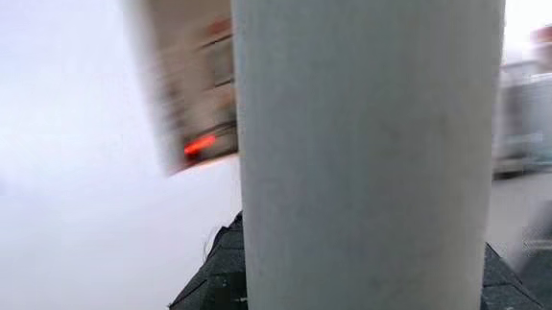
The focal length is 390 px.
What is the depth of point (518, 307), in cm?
6.4
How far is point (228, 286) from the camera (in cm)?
6.8
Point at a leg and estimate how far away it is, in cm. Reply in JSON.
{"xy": [370, 171], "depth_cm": 5.3}
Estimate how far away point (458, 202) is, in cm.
5.7
